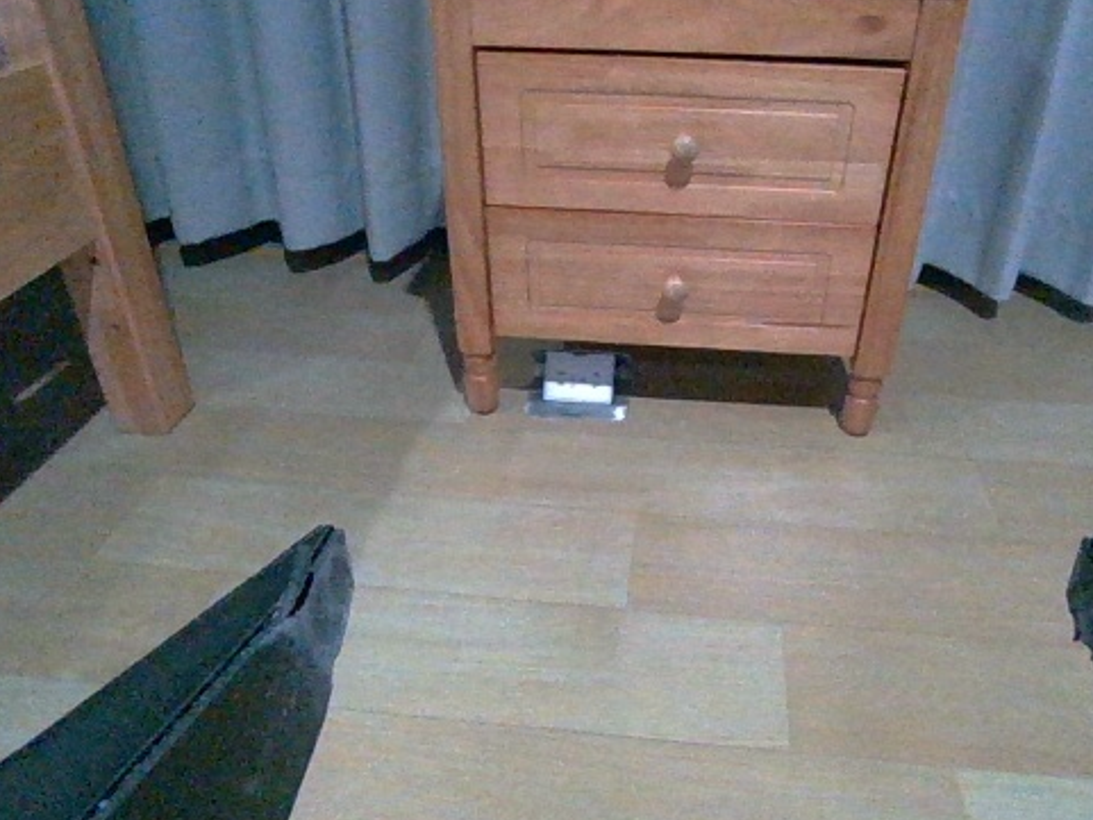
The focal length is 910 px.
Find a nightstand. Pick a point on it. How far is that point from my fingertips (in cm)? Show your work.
Where the fingertips would meet: at (706, 567), depth ≈ 10.2 cm
Nightstand: at (696, 101), depth ≈ 79.5 cm
Forward = object depth − fingertip depth = 79.5 − 10.2 = 69.3 cm
Right of the fingertips ≈ 5.2 cm
Down from the fingertips ≈ -26.3 cm
Distance = √(forward² + right² + down²) = √(69.3² + 5.2² + (-26.3)²) = 74.3 cm
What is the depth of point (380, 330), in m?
1.18
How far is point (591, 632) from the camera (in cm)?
74.7
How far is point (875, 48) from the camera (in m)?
0.75
